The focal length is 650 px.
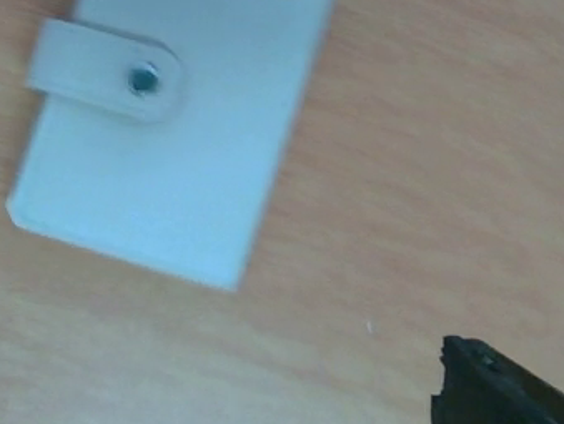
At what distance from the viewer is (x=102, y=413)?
21.7 centimetres

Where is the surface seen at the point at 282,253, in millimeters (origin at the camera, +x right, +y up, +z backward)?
(-1, -14, -228)

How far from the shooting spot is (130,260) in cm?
19.8

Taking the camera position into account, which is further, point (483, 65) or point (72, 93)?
point (483, 65)

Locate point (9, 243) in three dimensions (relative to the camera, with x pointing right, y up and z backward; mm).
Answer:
(-87, -10, -201)

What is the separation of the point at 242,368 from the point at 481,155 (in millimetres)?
114

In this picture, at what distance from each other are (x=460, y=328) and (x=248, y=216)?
0.095 m

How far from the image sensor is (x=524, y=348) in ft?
0.850

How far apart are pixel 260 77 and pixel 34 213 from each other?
3.17 inches

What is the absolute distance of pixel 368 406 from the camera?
24.4cm

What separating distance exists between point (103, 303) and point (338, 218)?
0.085 metres

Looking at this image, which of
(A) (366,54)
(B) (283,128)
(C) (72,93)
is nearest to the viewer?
(C) (72,93)

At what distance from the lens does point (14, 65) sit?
194mm

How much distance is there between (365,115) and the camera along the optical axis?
230 mm

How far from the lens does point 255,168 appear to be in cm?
20.4

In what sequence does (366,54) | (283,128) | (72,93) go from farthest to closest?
(366,54), (283,128), (72,93)

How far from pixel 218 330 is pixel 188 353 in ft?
0.042

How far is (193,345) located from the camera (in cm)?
22.3

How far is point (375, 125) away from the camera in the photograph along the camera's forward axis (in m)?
0.232

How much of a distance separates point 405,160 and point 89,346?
0.412 ft

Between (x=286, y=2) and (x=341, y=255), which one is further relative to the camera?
(x=341, y=255)

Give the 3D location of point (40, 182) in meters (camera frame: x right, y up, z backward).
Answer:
(-0.072, 0.009, -0.187)

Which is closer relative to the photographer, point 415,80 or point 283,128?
point 283,128
